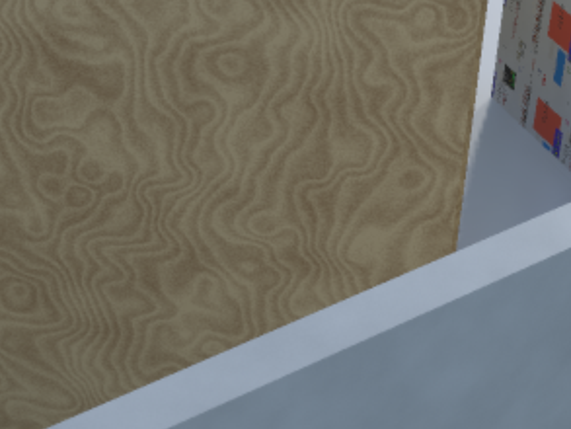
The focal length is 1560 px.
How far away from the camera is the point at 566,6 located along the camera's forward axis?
4.140 feet

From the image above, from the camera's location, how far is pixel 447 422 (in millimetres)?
603

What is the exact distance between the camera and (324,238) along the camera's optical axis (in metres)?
0.907

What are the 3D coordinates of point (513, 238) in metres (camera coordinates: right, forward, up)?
(0.085, 0.582, -0.009)

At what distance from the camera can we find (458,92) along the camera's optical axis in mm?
828

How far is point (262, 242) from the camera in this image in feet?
3.000

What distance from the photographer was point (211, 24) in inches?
32.16

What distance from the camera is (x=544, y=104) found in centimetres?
133.5

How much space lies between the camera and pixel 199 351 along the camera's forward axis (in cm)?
98.0

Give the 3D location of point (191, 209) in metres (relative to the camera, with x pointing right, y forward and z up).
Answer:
(-0.054, 0.903, 0.003)

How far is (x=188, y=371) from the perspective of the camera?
0.528 m
